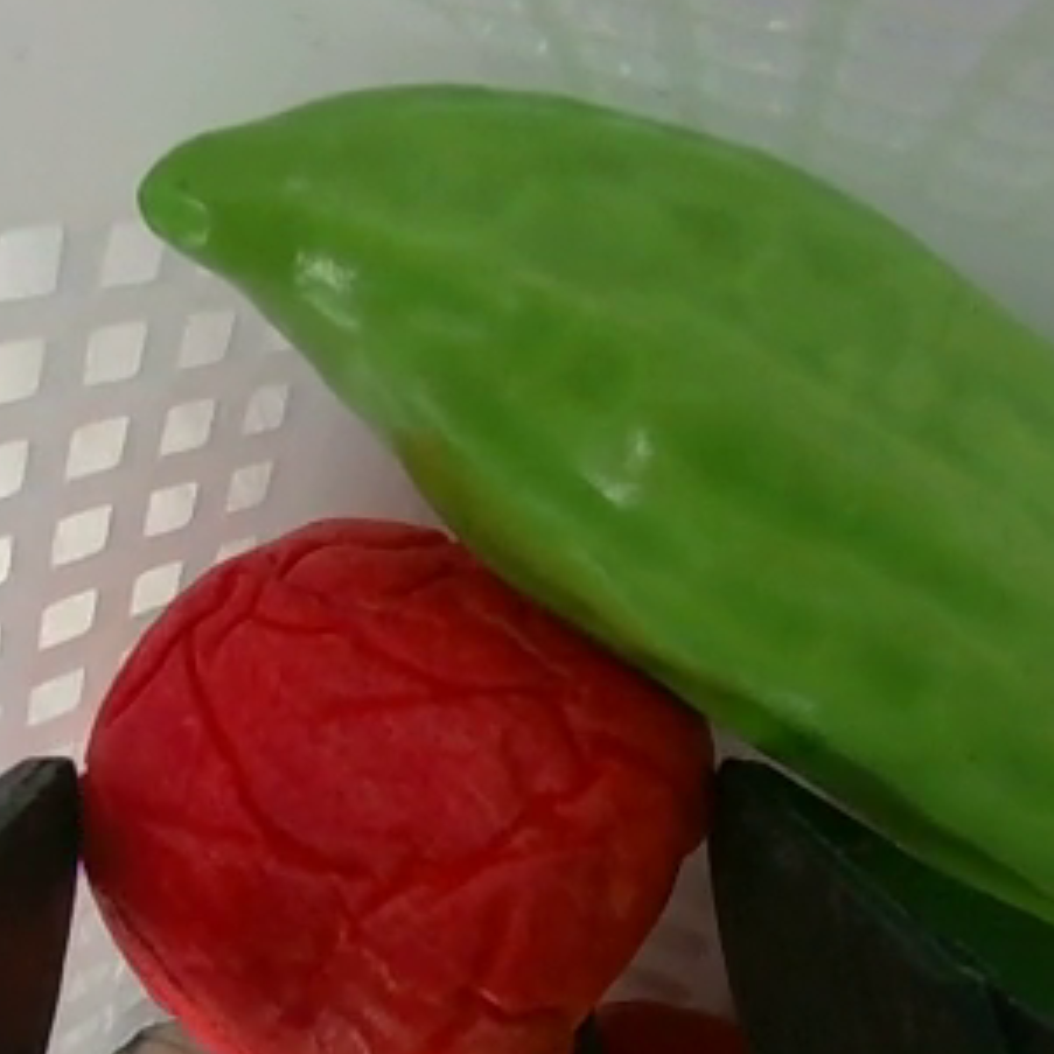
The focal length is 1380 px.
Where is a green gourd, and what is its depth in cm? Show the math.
Pixel: (698, 400)
Opposite edges: (658, 673), (940, 260)
Size in the image = √((940 − 658)² + (673 − 260)²) = 500 px
Actual size ≈ 4.4 cm
Distance = focal length × actual size / size in the image = 1380 × 4.4 / 500 = 12.1 cm
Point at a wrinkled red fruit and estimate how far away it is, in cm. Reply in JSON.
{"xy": [397, 821], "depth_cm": 12.5}
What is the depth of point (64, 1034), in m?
0.189
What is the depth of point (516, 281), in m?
0.117
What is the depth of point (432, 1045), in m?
0.126
